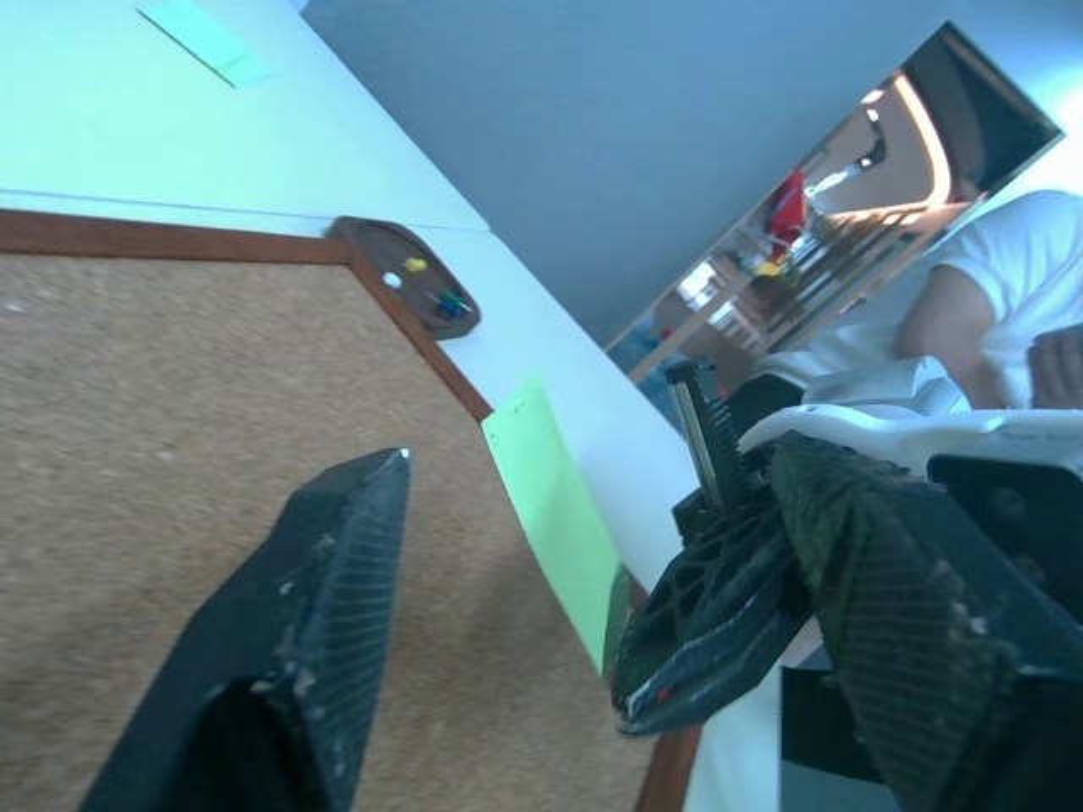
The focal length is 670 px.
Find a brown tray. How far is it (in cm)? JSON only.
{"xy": [390, 244], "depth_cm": 43.8}
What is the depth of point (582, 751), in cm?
23.1
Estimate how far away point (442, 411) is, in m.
0.32
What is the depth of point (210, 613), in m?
0.06
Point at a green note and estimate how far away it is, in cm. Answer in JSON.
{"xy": [197, 32], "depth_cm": 47.1}
